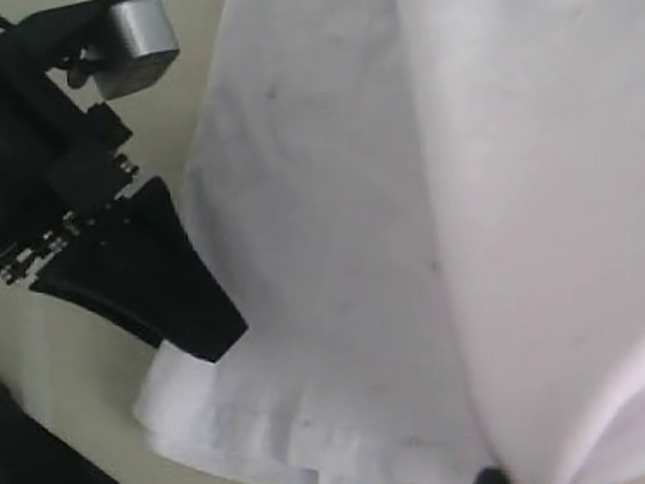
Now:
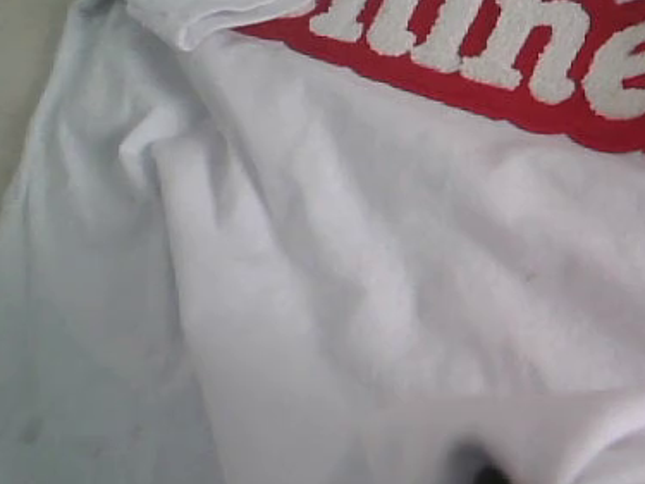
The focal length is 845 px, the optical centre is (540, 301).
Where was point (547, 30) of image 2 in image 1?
out of view
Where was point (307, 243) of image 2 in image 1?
out of view
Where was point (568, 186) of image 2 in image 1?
out of view
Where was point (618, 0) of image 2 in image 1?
out of view
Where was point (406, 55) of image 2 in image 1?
out of view
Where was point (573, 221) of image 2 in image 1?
out of view
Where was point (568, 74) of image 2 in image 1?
out of view
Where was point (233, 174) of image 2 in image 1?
out of view
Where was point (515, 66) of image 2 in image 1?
out of view
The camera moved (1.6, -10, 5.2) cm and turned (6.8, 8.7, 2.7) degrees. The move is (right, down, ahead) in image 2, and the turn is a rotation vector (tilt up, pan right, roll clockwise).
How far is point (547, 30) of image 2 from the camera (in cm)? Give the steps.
In image 1: out of view, so can't triangulate
Depth by eye ≈ 34.0 cm
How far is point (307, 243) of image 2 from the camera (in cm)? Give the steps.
In image 1: out of view, so can't triangulate
Depth by eye ≈ 33.6 cm
